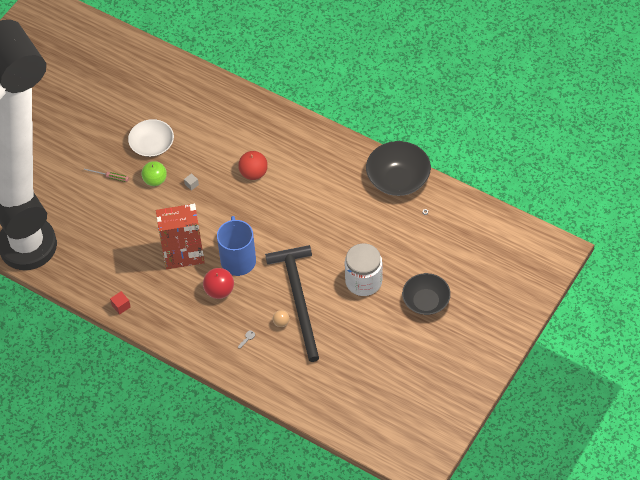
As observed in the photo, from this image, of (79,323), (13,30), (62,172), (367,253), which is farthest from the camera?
(79,323)

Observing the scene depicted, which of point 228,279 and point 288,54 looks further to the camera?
point 288,54

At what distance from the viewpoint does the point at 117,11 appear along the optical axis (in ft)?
18.83

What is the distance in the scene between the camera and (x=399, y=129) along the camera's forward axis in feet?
17.88

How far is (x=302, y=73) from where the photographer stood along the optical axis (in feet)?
18.31

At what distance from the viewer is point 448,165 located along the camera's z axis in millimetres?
5372

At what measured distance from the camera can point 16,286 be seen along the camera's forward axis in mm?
5189

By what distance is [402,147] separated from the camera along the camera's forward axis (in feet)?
14.69

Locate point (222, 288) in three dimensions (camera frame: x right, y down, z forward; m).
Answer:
(-0.230, 0.114, 4.250)

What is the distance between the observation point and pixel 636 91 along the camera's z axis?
550.0 centimetres

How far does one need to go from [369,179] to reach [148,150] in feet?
1.88

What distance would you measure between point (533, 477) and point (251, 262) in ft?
3.47

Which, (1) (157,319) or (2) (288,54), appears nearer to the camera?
(1) (157,319)

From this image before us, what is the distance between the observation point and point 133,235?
14.458 feet

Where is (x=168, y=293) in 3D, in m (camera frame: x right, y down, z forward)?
(-0.363, 0.128, 4.313)

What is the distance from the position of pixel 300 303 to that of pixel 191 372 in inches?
12.01

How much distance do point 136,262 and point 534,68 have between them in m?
1.73
